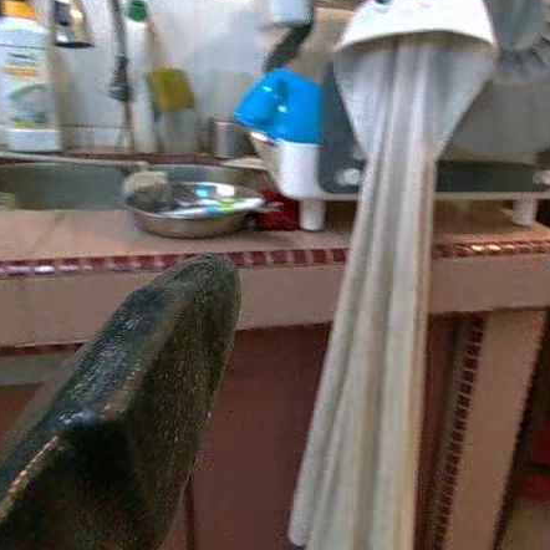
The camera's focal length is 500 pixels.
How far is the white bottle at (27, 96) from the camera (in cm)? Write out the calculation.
Real size ≈ 22.5 cm
Edge pixels: (15, 0), (34, 151)
Apparent size = sqrt((34 - 15)^2 + (151 - 0)^2) = 152 px
Distance from the camera = focal length * real size / apparent size = 500 * 22.5 / 152 = 74.0 cm
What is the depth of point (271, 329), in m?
0.533
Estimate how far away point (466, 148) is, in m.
0.455
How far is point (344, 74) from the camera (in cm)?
44.0
